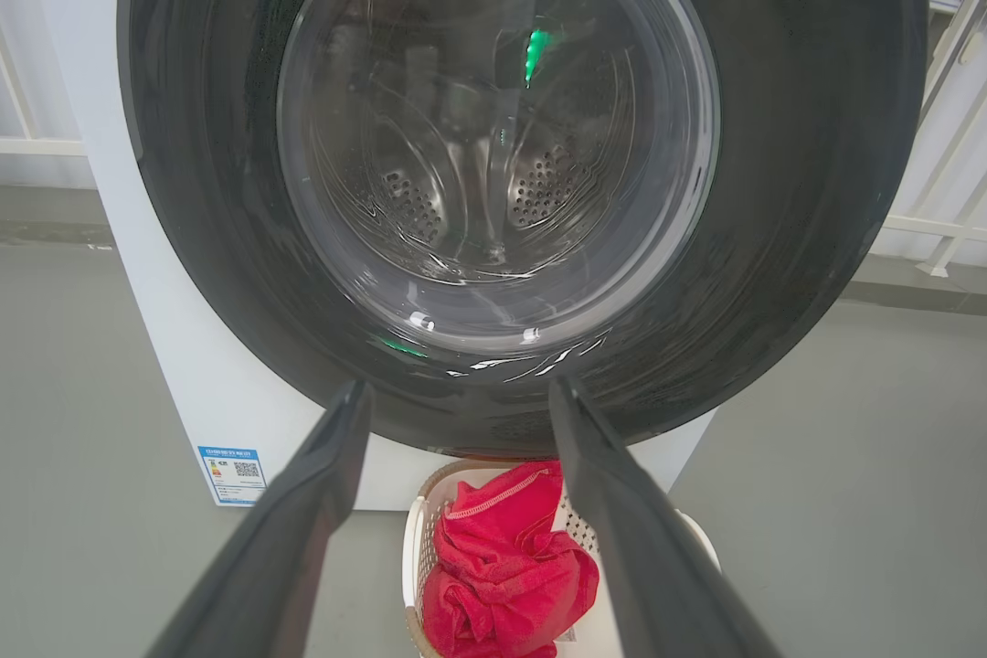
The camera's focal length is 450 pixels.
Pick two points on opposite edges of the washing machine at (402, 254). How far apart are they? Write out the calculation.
Physical span ≈ 57.4 cm
Edges: (120, 254), (864, 254)
Span in the image = 864 - 120 = 744 px
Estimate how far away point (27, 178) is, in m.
1.075
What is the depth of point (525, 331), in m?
0.422
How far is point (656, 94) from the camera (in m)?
0.334
